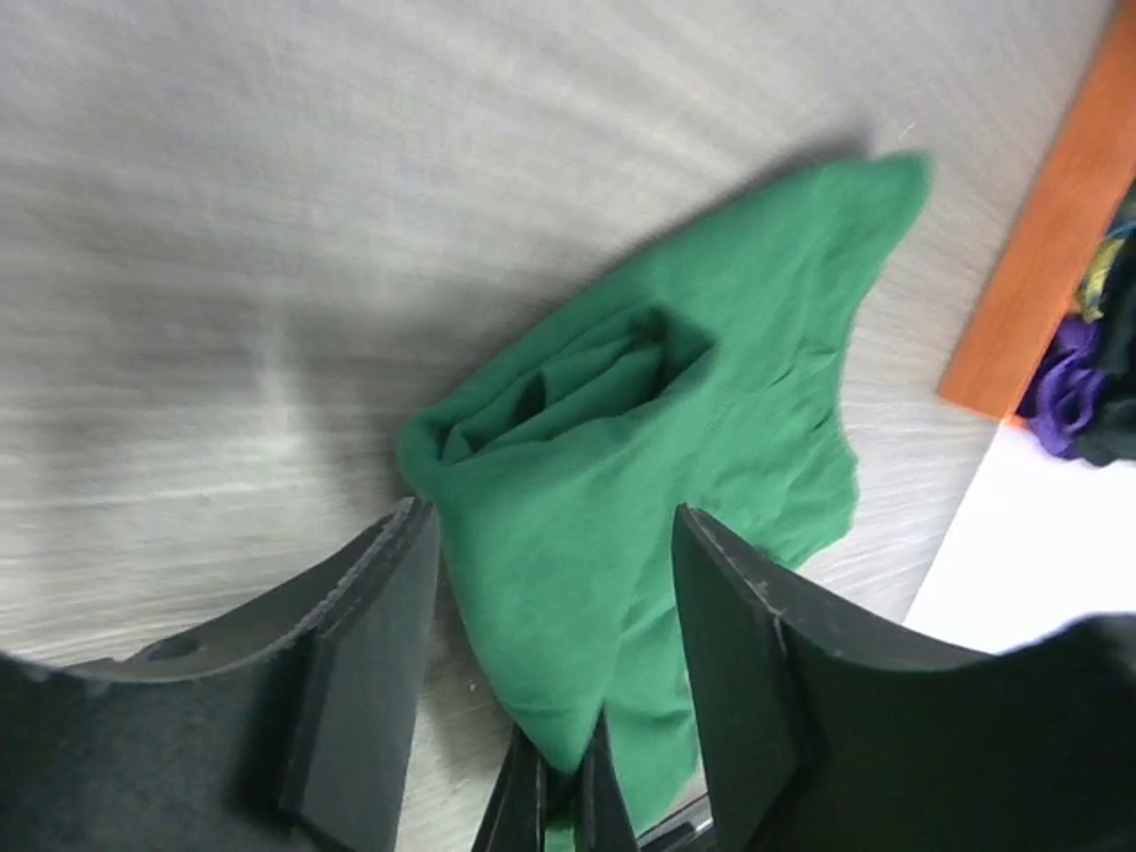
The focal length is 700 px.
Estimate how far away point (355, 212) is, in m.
0.162
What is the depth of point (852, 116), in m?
0.284
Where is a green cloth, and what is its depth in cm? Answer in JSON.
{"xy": [655, 426], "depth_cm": 21.6}
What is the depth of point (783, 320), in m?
0.287
